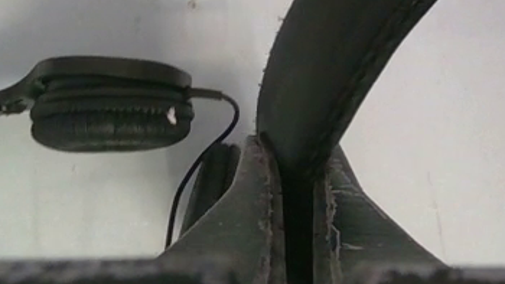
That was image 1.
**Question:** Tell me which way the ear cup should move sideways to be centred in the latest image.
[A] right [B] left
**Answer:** [A]

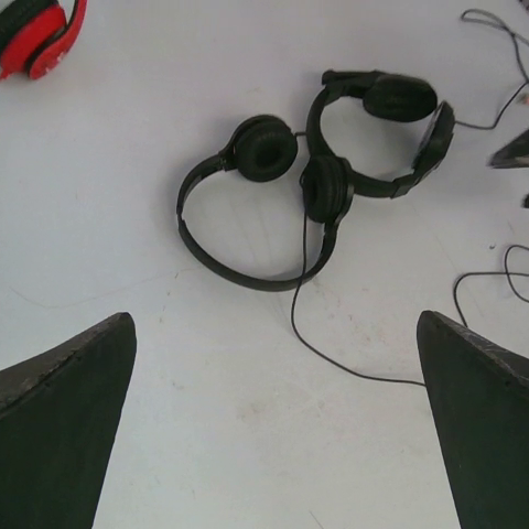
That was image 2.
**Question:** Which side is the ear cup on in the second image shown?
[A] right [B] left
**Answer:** [A]

